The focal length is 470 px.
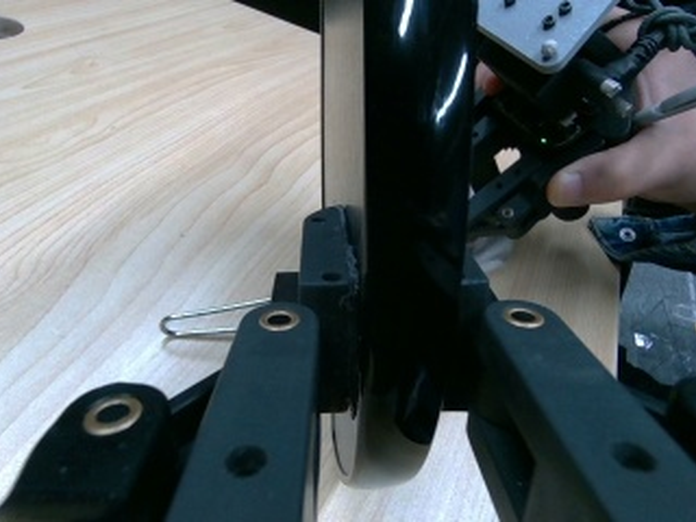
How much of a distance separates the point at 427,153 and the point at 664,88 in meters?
0.191

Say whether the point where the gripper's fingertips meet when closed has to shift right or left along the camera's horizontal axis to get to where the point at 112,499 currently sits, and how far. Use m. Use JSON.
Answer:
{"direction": "left", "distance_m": 0.027}

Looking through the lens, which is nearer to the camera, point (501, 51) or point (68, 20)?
point (501, 51)

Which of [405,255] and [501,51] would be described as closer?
[405,255]

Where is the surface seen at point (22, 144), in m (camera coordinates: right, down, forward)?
(-0.197, -0.070, 0.279)

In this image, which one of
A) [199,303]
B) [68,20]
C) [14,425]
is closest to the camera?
[14,425]

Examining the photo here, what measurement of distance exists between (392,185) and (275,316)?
0.094 ft

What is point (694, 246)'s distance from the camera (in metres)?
0.265

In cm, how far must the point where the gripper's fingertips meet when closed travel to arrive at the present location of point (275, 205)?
18.8

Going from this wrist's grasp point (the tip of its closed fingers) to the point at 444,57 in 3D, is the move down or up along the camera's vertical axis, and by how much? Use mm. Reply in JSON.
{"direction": "up", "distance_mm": 22}

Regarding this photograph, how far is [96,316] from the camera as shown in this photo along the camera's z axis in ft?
0.674

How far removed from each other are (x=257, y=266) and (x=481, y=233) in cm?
11.5

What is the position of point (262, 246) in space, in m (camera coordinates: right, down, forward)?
(-0.047, -0.008, 0.259)

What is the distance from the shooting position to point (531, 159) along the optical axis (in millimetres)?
216

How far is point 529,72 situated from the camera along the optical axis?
0.189 meters

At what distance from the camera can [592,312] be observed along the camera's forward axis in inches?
10.92

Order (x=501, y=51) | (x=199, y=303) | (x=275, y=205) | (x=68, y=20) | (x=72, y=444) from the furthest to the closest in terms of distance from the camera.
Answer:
(x=68, y=20) > (x=275, y=205) > (x=199, y=303) > (x=501, y=51) > (x=72, y=444)

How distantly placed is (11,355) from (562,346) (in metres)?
0.203

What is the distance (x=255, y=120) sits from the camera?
356 millimetres

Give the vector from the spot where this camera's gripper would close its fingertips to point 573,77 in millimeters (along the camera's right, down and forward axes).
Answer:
(85, -67, 77)

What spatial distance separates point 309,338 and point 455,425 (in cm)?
15.4

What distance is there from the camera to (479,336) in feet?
0.259

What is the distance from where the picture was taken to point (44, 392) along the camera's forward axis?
0.580ft

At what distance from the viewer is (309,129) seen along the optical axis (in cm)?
36.3

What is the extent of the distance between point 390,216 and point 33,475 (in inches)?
2.06

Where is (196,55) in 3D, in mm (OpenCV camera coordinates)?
(-135, -183, 417)
